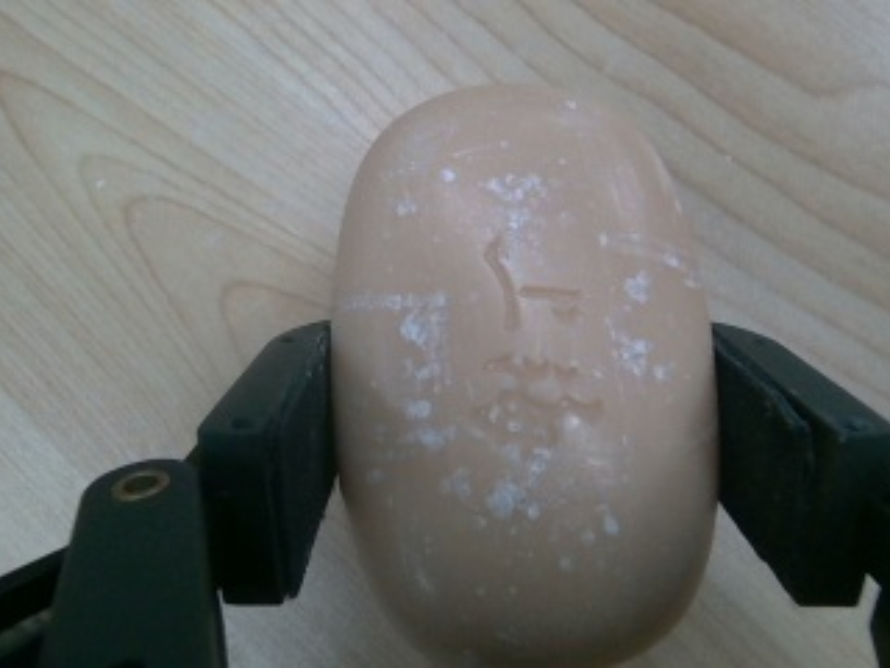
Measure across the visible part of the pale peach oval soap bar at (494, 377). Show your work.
Actual span ≈ 4.8 cm
Edge pixels: (336, 384), (711, 369)
Apparent span = sqrt((711 - 336)^2 + (384 - 369)^2) = 375 px
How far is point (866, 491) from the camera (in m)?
0.066
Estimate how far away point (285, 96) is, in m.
0.135
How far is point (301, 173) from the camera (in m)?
0.132
